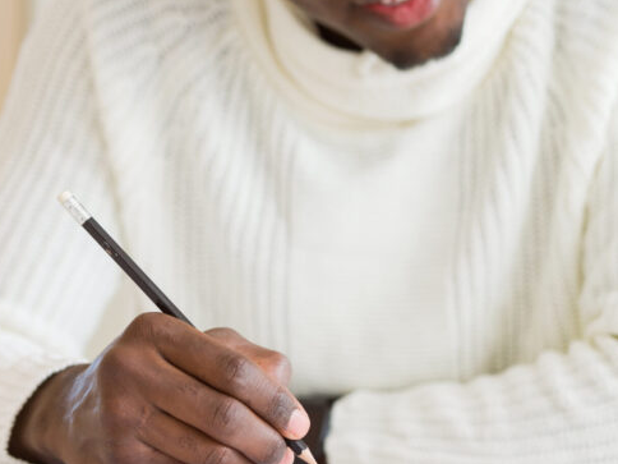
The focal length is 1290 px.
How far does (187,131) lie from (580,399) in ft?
1.75

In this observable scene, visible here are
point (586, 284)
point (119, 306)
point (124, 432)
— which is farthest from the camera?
point (119, 306)

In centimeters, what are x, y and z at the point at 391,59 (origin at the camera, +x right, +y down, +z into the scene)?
(8, -17, 131)

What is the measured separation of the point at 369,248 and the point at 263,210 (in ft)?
0.39

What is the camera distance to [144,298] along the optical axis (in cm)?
137

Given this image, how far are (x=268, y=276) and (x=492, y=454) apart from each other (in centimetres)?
38

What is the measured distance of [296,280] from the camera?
1349 millimetres

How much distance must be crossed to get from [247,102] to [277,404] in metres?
0.67

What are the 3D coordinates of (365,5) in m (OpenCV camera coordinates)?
(0.05, -0.22, 1.24)

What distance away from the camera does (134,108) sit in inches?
53.5

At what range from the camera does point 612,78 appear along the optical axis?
1.26 m

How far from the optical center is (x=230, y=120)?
1.40 meters

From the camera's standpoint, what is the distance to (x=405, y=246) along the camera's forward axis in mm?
1354

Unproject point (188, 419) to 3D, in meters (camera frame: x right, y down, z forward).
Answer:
(-0.07, 0.12, 0.80)

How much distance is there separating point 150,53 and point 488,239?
1.36ft

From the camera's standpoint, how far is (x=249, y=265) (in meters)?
1.36

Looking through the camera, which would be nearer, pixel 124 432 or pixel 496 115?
pixel 124 432

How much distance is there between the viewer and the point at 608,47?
1272 mm

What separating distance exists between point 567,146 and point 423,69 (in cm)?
16

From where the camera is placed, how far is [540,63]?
1.32 m

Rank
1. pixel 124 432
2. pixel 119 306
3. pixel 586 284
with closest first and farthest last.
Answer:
pixel 124 432, pixel 586 284, pixel 119 306

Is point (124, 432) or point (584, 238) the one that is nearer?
point (124, 432)
